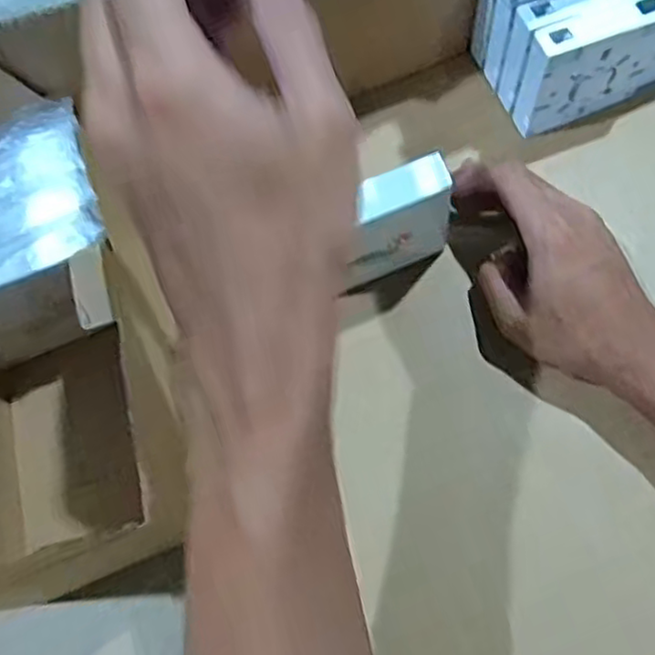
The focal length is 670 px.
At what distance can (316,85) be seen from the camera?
8.00 inches

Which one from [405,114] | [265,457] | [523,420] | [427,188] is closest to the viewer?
[265,457]

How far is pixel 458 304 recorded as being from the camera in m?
0.395

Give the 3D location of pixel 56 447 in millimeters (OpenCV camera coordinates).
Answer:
(-144, 60, 401)

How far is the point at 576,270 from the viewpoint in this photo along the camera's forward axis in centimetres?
33.6

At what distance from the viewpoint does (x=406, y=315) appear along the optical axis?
0.395 meters

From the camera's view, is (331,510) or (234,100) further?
(331,510)

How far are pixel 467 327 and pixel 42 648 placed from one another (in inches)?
10.76

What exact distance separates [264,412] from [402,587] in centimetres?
19.0

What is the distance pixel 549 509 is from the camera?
36.3 centimetres

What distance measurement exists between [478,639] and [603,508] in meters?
0.089

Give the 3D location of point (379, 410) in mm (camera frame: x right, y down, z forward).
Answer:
(30, 43, 384)

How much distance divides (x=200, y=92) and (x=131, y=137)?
2.6 cm

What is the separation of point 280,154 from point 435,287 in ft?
0.711

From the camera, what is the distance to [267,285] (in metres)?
0.203

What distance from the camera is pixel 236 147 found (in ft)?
0.628

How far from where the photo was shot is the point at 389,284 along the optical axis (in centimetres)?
39.5

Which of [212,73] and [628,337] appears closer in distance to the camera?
[212,73]

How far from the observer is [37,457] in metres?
0.399

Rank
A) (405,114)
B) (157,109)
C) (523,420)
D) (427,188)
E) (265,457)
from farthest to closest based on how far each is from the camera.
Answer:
(405,114) > (523,420) > (427,188) > (265,457) > (157,109)

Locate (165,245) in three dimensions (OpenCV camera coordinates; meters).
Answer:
(-0.049, -0.026, 0.211)

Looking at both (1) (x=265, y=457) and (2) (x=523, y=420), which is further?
(2) (x=523, y=420)

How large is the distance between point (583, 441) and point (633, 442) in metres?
0.026
